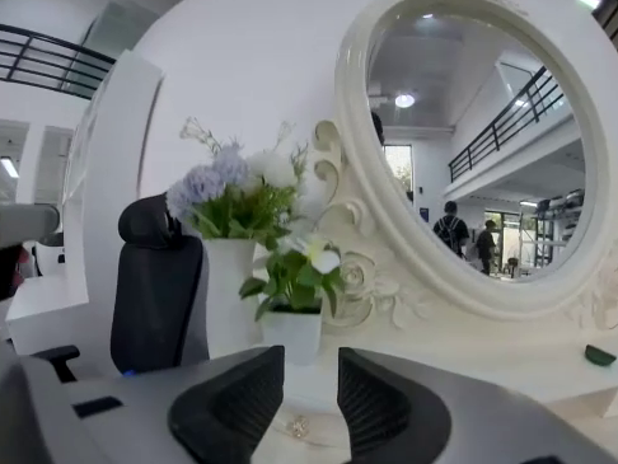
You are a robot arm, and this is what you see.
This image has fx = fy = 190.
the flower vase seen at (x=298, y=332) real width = 6 centimeters
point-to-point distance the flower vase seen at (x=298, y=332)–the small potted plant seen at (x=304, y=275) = 7 centimeters
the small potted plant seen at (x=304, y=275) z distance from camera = 17 centimeters
